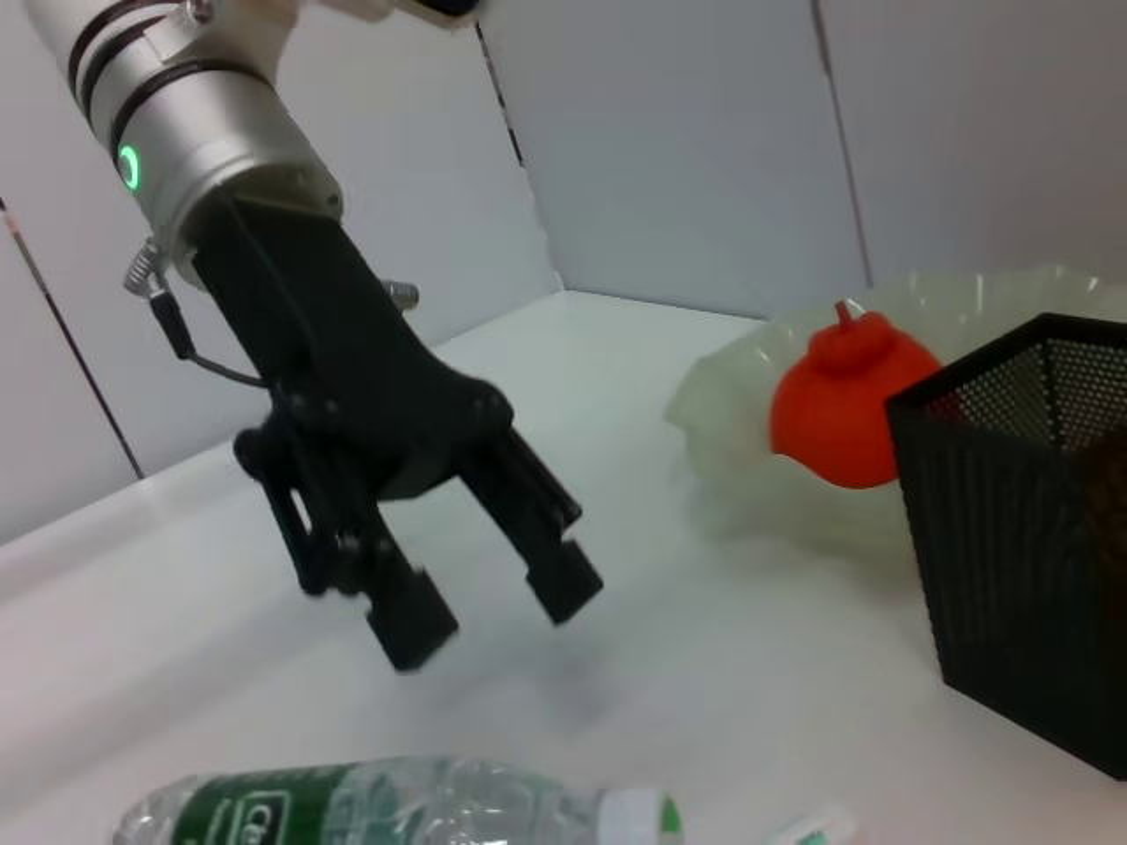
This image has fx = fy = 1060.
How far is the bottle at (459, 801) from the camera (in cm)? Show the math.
Real size ≈ 16.5 cm
Opposite edges: (141, 801), (671, 801)
Size in the image = 671 − 141 = 530 px
Depth = focal length × real size / size in the image = 1060 × 16.5 / 530 = 33.0 cm
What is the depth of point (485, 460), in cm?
37.3
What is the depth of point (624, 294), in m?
0.909
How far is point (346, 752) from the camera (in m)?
0.437
